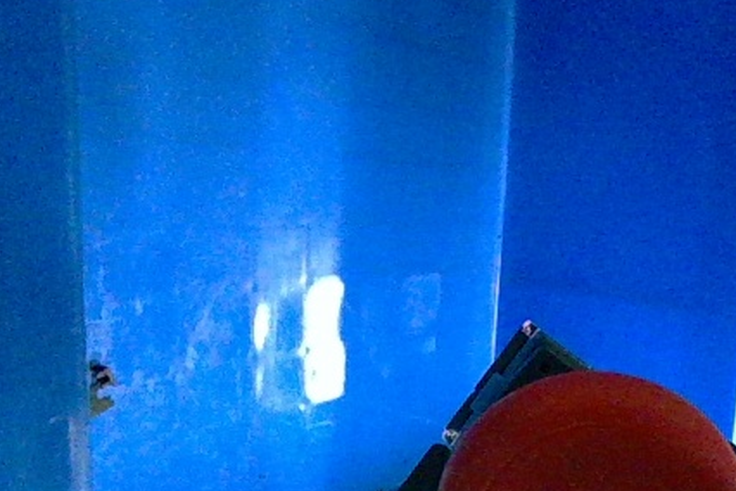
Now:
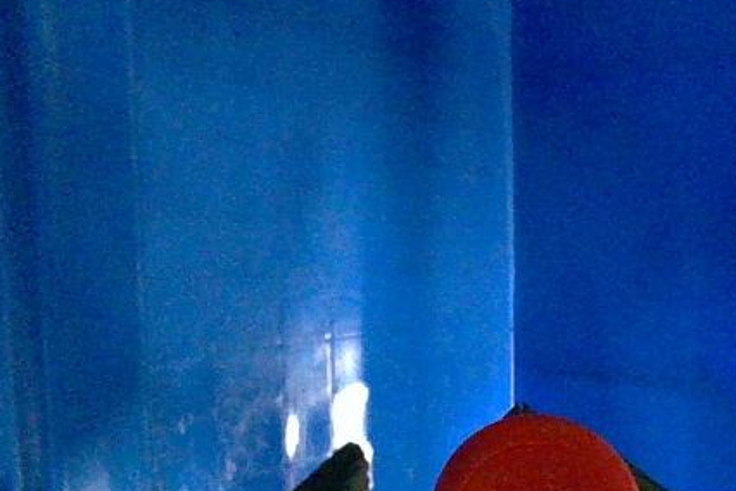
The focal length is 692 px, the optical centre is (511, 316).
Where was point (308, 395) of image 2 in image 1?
[280, 284]
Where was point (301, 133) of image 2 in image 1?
out of view
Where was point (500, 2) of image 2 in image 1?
out of view
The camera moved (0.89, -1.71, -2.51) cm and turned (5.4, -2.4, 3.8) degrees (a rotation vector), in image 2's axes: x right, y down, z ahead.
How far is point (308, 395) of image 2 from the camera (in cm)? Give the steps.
Same point in image 1: (280, 284)
Lens distortion: small
Without the rotation = (280, 284) rotated by (-5.4, 2.4, -3.8) degrees = (312, 363)
Shift in y = 363 − 395 = -32 px
Pixels from centre = 363 − 316 = 47 px
Depth = (focal length × move down − pixels from centre × move ahead) / shift = (692 × (-1.71) − 47 × (-2.51)) / (-32) = (-1183.32 − (-117.97)) / (-32) = -1065.35 / (-32) = 33.3 cm
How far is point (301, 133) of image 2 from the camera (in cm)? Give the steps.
Same point in image 1: out of view, so can't triangulate
Depth by eye ≈ 34.0 cm
